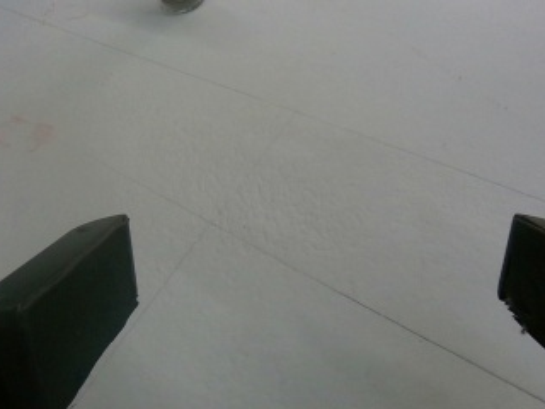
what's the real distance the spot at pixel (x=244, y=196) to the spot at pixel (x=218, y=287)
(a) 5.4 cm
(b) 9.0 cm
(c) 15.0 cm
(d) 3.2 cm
(a) 5.4 cm
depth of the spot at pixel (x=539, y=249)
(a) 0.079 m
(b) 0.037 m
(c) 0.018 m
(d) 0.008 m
(a) 0.079 m
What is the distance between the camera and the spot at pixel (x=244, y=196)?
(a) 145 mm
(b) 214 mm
(b) 214 mm
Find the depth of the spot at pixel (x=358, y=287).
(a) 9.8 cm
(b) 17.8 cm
(b) 17.8 cm
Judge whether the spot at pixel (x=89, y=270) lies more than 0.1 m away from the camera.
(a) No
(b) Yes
(a) No
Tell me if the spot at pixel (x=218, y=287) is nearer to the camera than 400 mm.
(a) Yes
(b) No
(a) Yes
